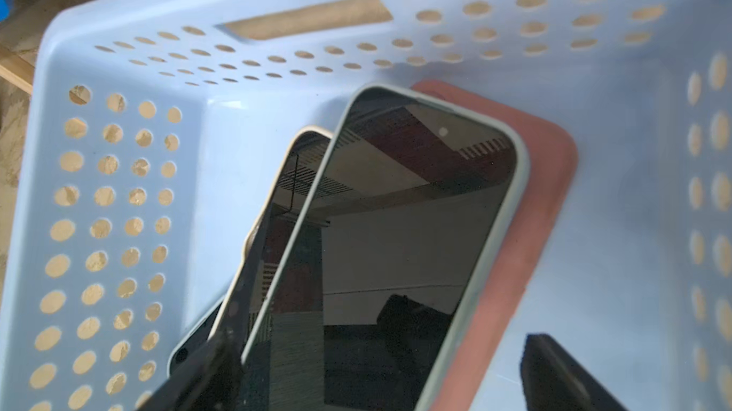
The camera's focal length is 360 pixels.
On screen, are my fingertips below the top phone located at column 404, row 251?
yes
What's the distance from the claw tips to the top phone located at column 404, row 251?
1.6 inches
